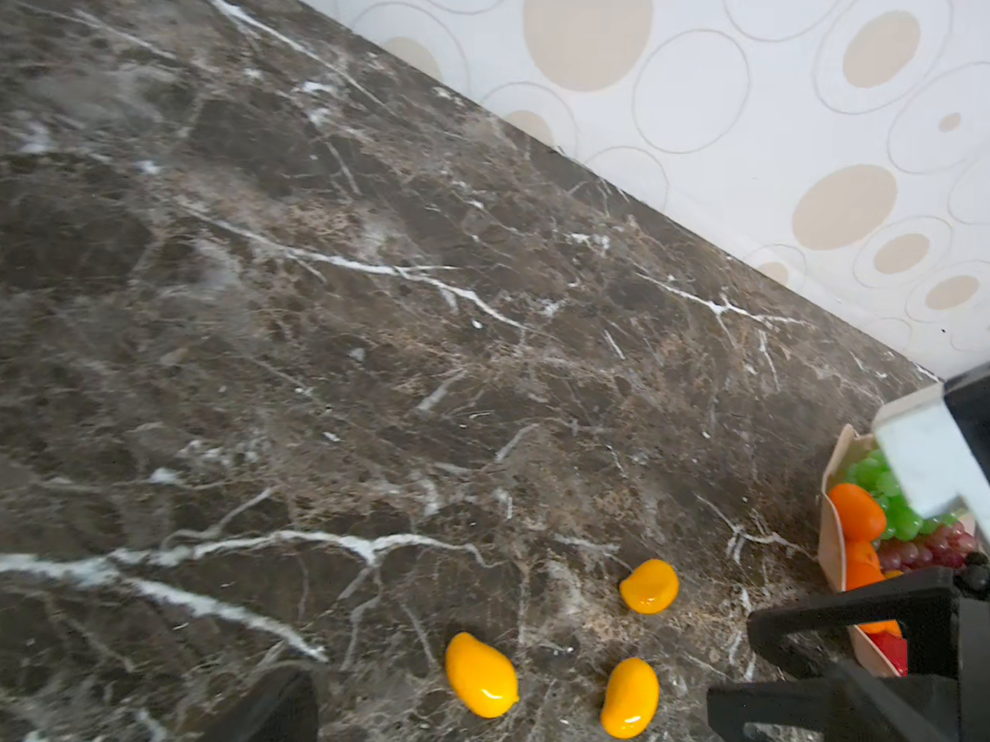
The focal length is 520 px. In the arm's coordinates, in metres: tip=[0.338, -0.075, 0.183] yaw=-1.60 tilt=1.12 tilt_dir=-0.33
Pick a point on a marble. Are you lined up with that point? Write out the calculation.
Marble: pixel (281, 379)
Where the gripper would land, going straight down: (341, 739)
Gap right in the picture ≈ -0.062 m
Gap up in the picture ≈ 0.147 m
Picture right, in the arm's axes = (cos(yaw), sin(yaw)) = (cos(-1.60), sin(-1.60)) = (-0.029, -1.000)
Picture up, in the arm's axes = (-sin(yaw), cos(yaw)) = (1.000, -0.029)
Move = gap right × picture right + gap up × picture up = -0.062 × (-0.029, -1.000) + 0.147 × (1.000, -0.029) = (0.149, 0.058) m
New position = tip + move = (0.338, -0.075) + (0.149, 0.058) = (0.487, -0.017) m
Distance to move = √(0.149² + 0.058²) = 0.160 m
Lined up (within 0.02 m)? 0.160 ≥ 0.02, so no
